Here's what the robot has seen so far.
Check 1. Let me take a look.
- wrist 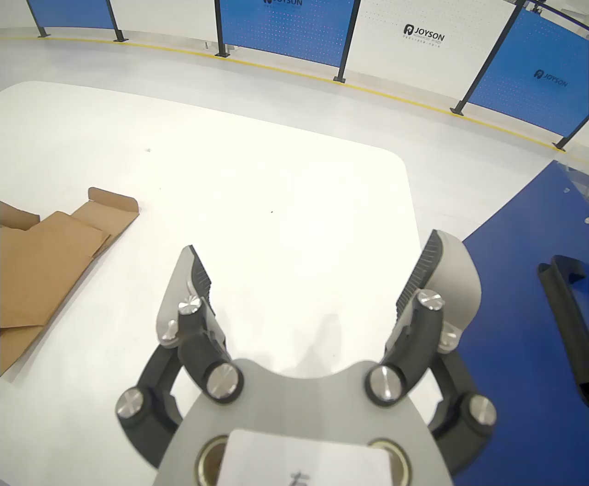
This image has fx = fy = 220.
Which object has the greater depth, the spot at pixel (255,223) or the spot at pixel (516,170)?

spot at pixel (516,170)

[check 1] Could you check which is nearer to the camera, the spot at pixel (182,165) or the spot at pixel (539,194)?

spot at pixel (539,194)

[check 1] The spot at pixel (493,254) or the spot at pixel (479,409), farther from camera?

spot at pixel (493,254)

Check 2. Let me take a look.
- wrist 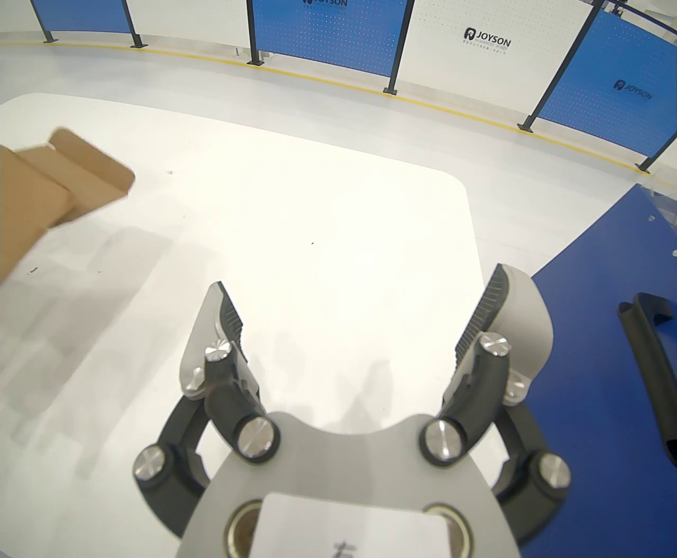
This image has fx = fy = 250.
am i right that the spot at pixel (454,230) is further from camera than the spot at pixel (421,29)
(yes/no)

no

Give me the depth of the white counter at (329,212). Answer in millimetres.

370

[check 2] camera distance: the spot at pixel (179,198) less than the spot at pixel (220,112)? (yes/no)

yes

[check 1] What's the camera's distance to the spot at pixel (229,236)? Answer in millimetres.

291

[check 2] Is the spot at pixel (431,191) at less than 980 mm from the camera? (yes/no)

yes

